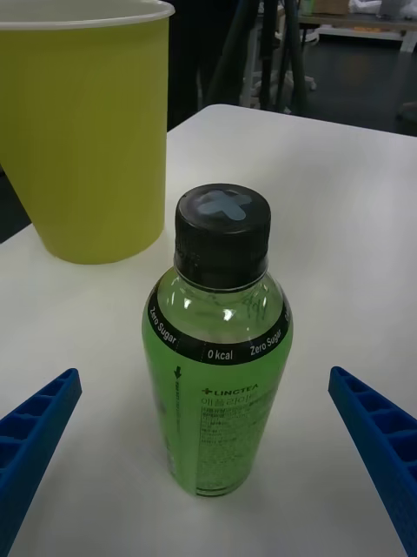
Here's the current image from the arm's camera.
Q1. Relative to the camera, is the bottle at (x=216, y=365) nearer than point (x=328, y=293)? True or false?
A1. True

Q2. How far is the bottle at (x=216, y=365) located from point (x=228, y=479)? Use cm. Number only.
A2. 12.1

Q3. how about point (x=306, y=541), is it farther than 30 centimetres from the camera
True or false?
A3. False

Q4. What's the distance between point (x=159, y=132) and point (x=328, y=293)? Use cm. Number only.
A4. 24.3

Q5. Let me know the depth of point (x=148, y=47). Use cm. Number only.
A5. 27.3

